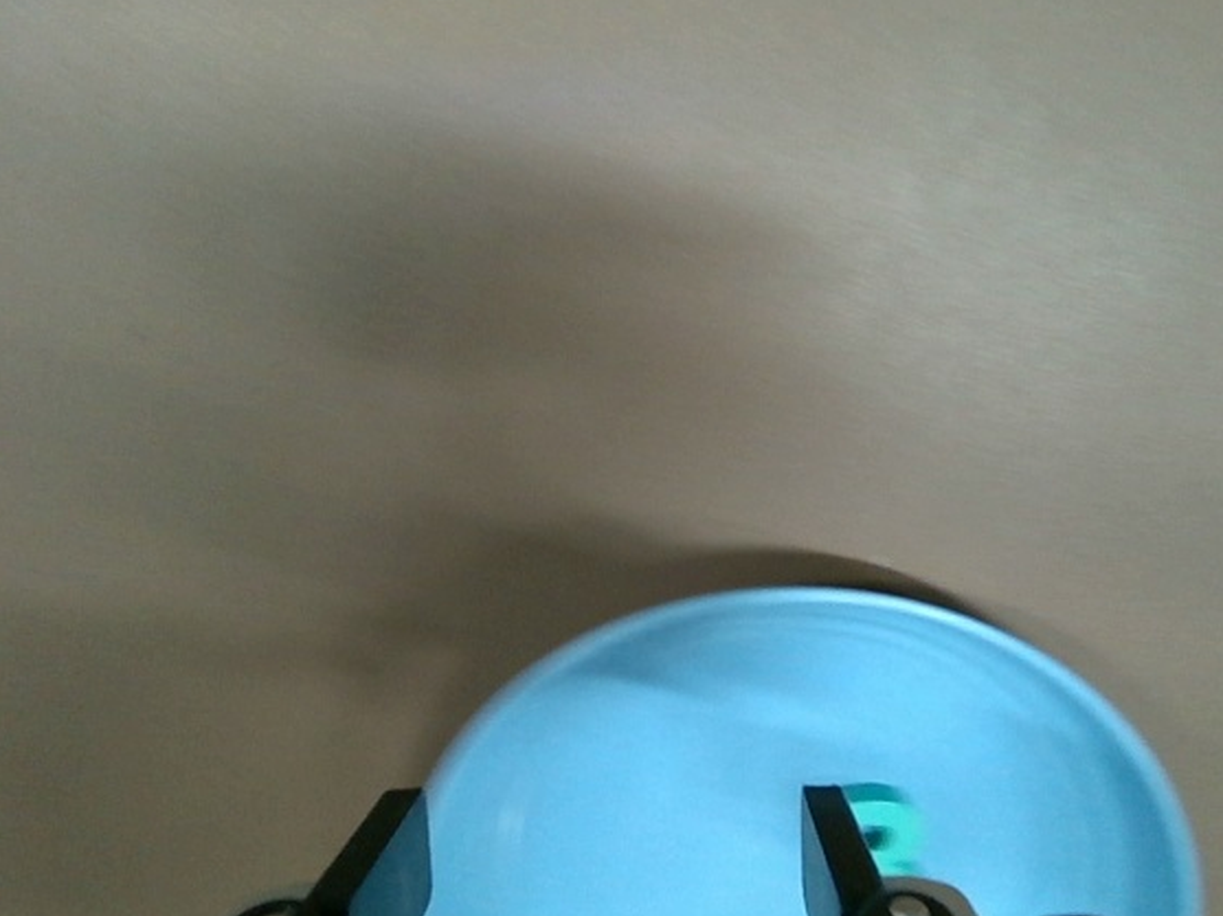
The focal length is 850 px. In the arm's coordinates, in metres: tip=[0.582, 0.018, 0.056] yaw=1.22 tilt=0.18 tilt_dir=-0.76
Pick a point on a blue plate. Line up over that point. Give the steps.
Blue plate: pixel (622, 809)
Where the gripper would land: (640, 683)
Error right in the image: about -0.006 m
Error up in the image: about -0.039 m
Image right, in the arm's axes = (cos(yaw), sin(yaw)) = (cos(1.22), sin(1.22)) = (0.344, 0.939)
Image up, in the arm's axes = (-sin(yaw), cos(yaw)) = (-0.939, 0.344)
Move = error right * image right + error up * image up = -0.006 * (0.344, 0.939) + (-0.039) * (-0.939, 0.344) = (0.035, -0.019) m
New position = tip + move = (0.582, 0.018) + (0.035, -0.019) = (0.617, -0.001) m
Length of the move = sqrt(0.035^2 + (-0.019)^2) = 0.040 m
Lined up already (within 0.02 m)? 0.040 >= 0.02, so no
